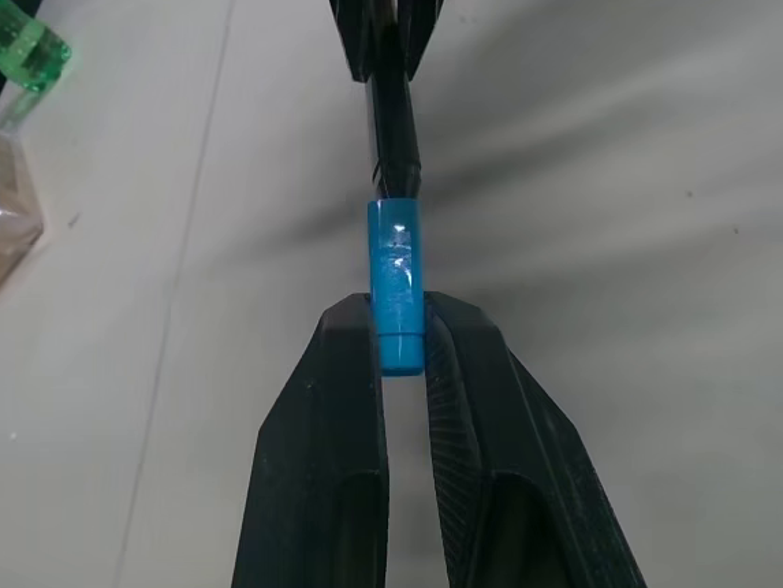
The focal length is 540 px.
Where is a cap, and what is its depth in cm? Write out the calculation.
Pixel: (396, 285)
Edge pixels: (392, 198), (400, 374)
Span in pixels = √((400 − 392)² + (374 − 198)²) = 176 px
Physical span ≈ 3.3 cm
Depth = focal length × physical span ÷ span in pixels = 540 × 3.3 ÷ 176 = 10.1 cm
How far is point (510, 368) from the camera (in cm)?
7.2
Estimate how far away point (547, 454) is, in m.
0.062
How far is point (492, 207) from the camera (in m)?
0.167
